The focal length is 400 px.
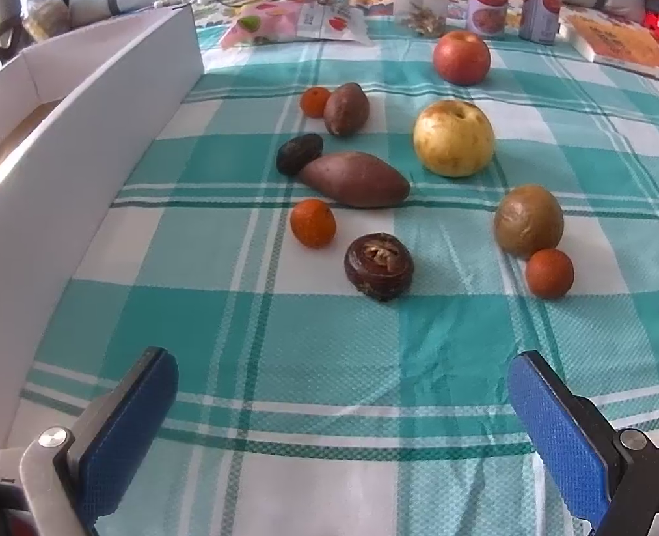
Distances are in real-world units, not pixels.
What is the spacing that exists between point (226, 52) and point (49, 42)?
0.904 ft

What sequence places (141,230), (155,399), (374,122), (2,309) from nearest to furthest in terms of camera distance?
(155,399)
(2,309)
(141,230)
(374,122)

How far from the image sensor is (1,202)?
18.5 centimetres

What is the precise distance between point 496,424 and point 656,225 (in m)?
0.238

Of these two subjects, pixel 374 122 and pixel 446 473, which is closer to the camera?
pixel 446 473

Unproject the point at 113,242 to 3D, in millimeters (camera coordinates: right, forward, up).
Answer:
(-170, 284, 17)

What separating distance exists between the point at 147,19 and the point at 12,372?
1.395 ft

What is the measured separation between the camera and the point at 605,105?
383 millimetres

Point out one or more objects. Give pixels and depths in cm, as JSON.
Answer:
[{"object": "white box", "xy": [20, 210], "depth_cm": 20.4}, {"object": "bed", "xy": [280, 393], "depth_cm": 20.6}]

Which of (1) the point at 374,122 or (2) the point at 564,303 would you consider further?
(1) the point at 374,122

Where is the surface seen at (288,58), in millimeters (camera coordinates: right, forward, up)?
(-56, 477, 274)

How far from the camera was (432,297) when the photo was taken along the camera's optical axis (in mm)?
238

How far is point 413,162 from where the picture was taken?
321 mm

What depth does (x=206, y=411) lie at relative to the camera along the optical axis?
201 millimetres

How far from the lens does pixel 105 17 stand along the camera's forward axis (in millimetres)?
1108

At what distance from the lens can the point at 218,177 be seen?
0.323 m

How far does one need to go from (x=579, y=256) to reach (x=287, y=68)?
0.391 metres

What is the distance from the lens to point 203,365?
21.8 cm
